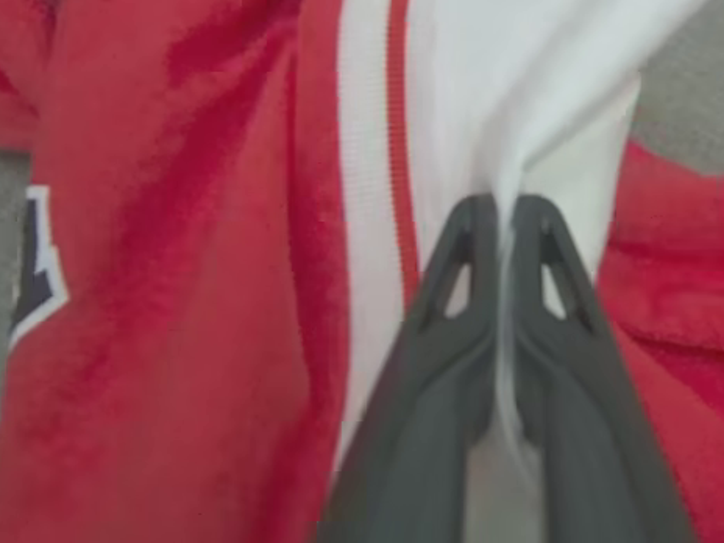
<question>Depth of point (205, 41) from the viewer (cm)?</question>
<answer>14.3</answer>
<question>Depth estimate for point (713, 56), please. [cm]</question>
<answer>20.2</answer>
<question>Depth of point (116, 56) from the viewer (cm)?</question>
<answer>14.0</answer>
<question>Point (336, 60) — depth (cm)?</question>
<answer>13.3</answer>
<question>How far into the scene is point (684, 331), counting from the camera (cm)?</question>
<answer>13.8</answer>
<question>Point (99, 60) — depth (cm)?</question>
<answer>14.0</answer>
<question>What's the camera's distance to point (390, 28) (cm)?</question>
<answer>13.0</answer>
<question>How far apart are point (205, 41) and point (390, 28) in real space, point to point (cm)?</question>
<answer>3.5</answer>
